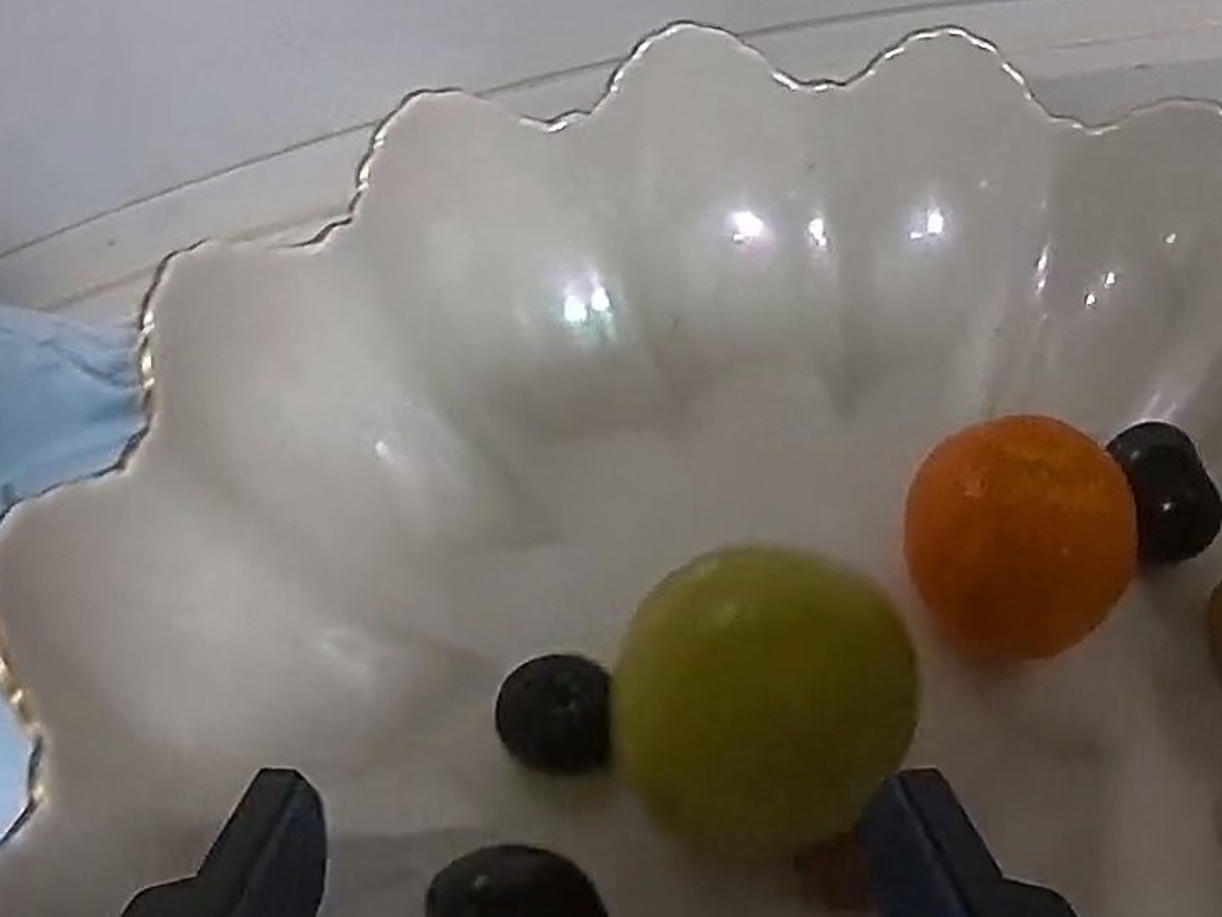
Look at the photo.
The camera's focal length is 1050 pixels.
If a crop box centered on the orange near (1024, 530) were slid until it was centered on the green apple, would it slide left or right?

Left.

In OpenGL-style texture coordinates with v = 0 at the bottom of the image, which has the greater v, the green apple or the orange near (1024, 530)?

The orange.

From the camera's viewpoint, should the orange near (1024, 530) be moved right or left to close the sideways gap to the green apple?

Left.

